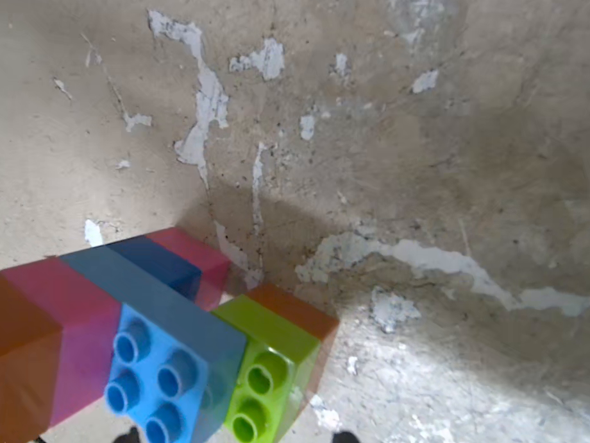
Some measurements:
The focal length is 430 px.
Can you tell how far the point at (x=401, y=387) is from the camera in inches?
6.1
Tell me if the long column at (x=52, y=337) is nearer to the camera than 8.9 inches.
yes
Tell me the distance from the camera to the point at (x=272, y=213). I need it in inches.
6.5
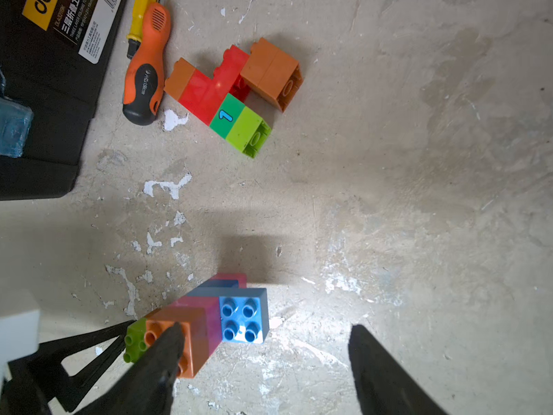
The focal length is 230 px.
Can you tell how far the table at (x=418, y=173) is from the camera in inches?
7.7
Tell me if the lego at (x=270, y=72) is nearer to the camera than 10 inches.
yes
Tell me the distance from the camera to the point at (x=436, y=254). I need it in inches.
7.6
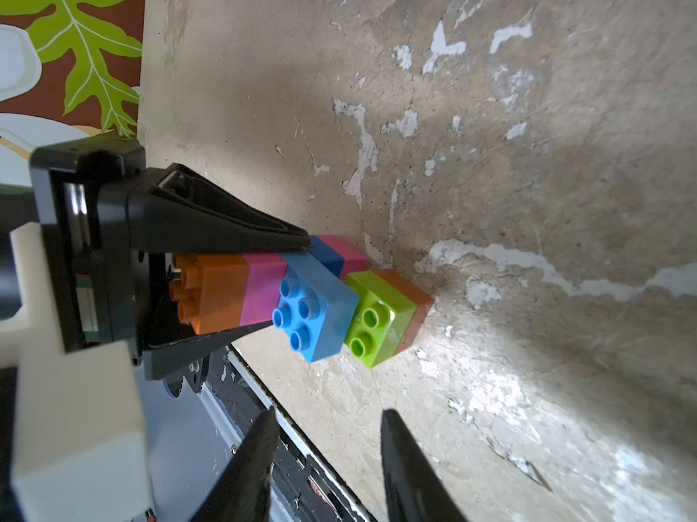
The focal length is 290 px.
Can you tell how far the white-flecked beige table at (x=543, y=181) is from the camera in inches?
5.1
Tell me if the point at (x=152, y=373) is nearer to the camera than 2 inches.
no
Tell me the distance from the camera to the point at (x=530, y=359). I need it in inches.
5.3
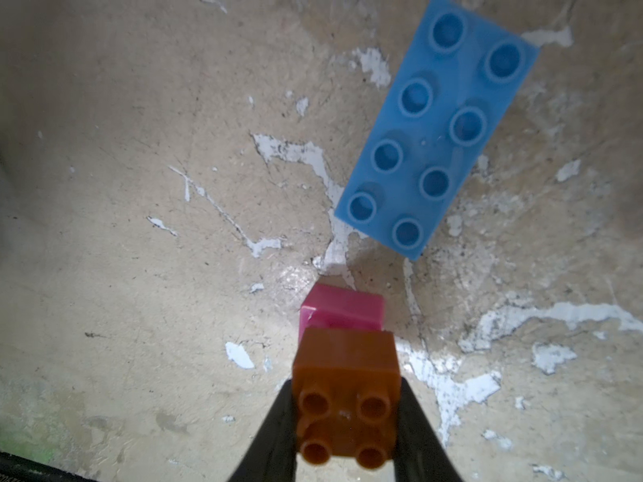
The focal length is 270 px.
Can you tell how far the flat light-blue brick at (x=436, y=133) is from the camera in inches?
3.1
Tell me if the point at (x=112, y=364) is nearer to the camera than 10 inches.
yes
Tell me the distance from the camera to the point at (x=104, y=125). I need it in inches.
5.1
